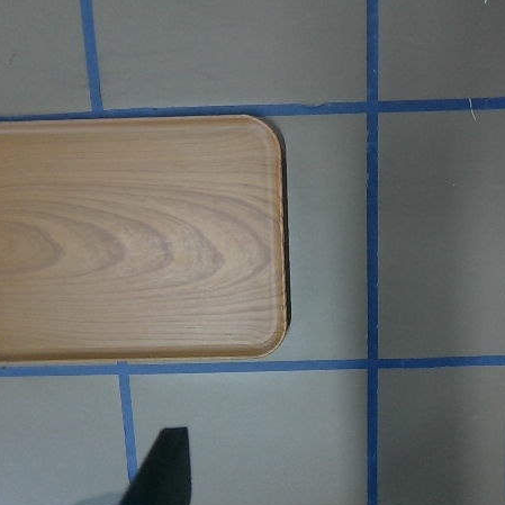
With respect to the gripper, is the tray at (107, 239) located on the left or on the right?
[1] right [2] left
2
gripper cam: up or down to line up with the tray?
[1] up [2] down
1
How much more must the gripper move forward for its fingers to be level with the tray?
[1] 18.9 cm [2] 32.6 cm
2
